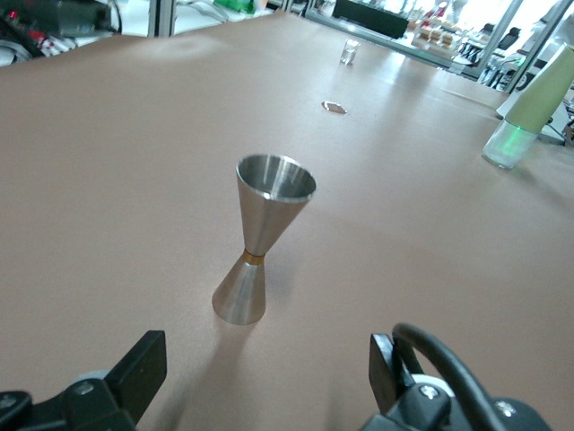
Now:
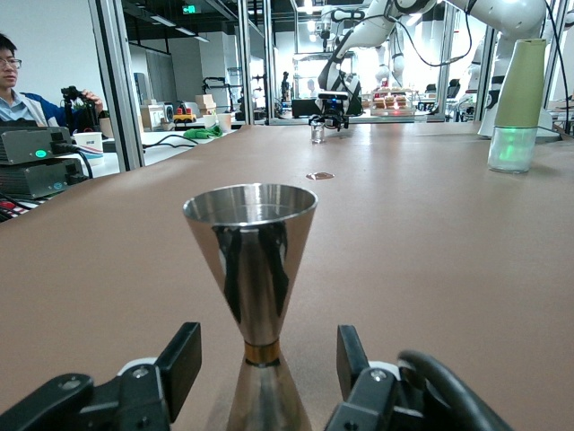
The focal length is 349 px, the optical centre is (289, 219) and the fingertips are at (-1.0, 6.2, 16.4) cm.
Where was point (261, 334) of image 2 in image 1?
[256, 249]
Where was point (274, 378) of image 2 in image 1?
[255, 274]
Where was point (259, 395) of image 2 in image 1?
[242, 281]
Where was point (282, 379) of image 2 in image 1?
[259, 276]
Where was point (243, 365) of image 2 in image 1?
[239, 260]
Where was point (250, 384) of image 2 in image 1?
[239, 273]
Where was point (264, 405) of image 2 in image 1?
[243, 287]
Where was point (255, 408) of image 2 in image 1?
[238, 286]
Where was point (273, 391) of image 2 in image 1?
[252, 282]
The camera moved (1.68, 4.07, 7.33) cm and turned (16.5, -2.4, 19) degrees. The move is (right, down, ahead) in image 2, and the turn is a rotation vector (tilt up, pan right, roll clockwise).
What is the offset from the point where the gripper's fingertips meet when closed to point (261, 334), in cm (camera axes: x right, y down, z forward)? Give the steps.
In image 1: (256, 249)
Lens distortion: small
Corrected for the turn = (256, 249) rotated by (-16.5, 2.4, -19) degrees = (298, 361)
Shift in x = 298 − 261 = 37 px
Pixels from centre = 298 − 289 = 9 px
Depth = (focal length × move right − pixels from centre × move ahead) / shift = (349 × 1.68 − 9 × 7.33) / 37 = (586.32 − 65.97) / 37 = 520.35 / 37 = 14.1 cm
Right of the camera = (x − centre x) × depth / focal length = (261 − 289) × 14.1 / 349 = -1.1 cm
Down from the camera = (y − centre y) × depth / focal length = (334 − 219) × 14.1 / 349 = 4.6 cm
From the fingertips = (right, down, depth) − fingertips = (-1.1, 4.6, 14.1) − (-1.0, 6.2, 16.4) = (-0.1, -1.6, -2.3) cm
Would the fingertips close on that exact spot? maybe
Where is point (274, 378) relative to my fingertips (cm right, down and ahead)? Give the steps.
In image 1: (255, 274)
Lens distortion: small
Corrected for the turn = (255, 274) rotated by (-16.5, 2.4, -19) degrees = (306, 390)
Shift in x = 306 − 274 = 32 px
Pixels from centre = 306 − 289 = 17 px
Depth = (focal length × move right − pixels from centre × move ahead) / shift = (349 × 1.68 − 17 × 7.33) / 32 = (586.32 − 124.61) / 32 = 461.71 / 32 = 14.4 cm
Right of the camera = (x − centre x) × depth / focal length = (274 − 289) × 14.4 / 349 = -0.6 cm
Down from the camera = (y − centre y) × depth / focal length = (378 − 219) × 14.4 / 349 = 6.6 cm
From the fingertips = (right, down, depth) − fingertips = (-0.6, 6.6, 14.4) − (-1.0, 6.2, 16.4) = (0.4, 0.4, -2.0) cm
Would the fingertips close on that exact spot? yes
